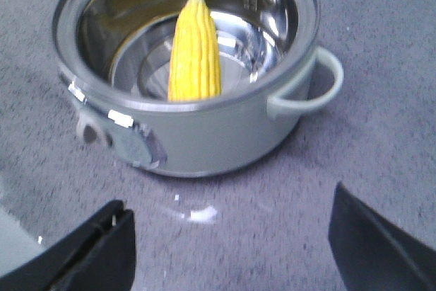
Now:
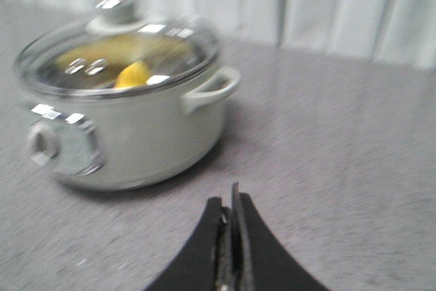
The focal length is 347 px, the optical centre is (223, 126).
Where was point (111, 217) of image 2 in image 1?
[173, 202]
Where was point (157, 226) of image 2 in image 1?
[223, 225]
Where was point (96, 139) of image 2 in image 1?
[155, 141]
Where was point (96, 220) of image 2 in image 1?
[157, 204]
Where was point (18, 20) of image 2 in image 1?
out of view
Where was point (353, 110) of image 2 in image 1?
out of view
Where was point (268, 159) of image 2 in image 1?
[359, 146]
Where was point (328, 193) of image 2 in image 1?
[431, 213]
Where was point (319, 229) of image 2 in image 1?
hidden
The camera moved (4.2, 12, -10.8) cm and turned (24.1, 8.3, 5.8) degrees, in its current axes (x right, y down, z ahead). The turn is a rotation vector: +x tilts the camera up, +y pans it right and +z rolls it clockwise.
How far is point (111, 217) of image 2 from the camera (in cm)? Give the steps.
Same point in image 1: (173, 202)
Lens distortion: small
Corrected for the turn = (173, 202) rotated by (-24.1, -8.3, -5.8) degrees = (121, 398)
Disparity in y = 398 − 217 = 181 px
Pixels from centre = 398 − 126 = 272 px
Depth = (focal length × move down − pixels from centre × move ahead) / disparity = (347 × 12 − 272 × (-10.8)) / 181 = (4164 − (-2937.6)) / 181 = 7101.6 / 181 = 39.2 cm
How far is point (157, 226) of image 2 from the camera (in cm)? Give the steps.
Same point in image 1: (223, 225)
Lens distortion: small
Corrected for the turn = (223, 225) rotated by (-24.1, -8.3, -5.8) degrees = (187, 422)
Disparity in y = 422 − 226 = 196 px
Pixels from centre = 422 − 126 = 296 px
Depth = (focal length × move down − pixels from centre × move ahead) / disparity = (347 × 12 − 296 × (-10.8)) / 196 = (4164 − (-3196.8)) / 196 = 7360.8 / 196 = 37.6 cm
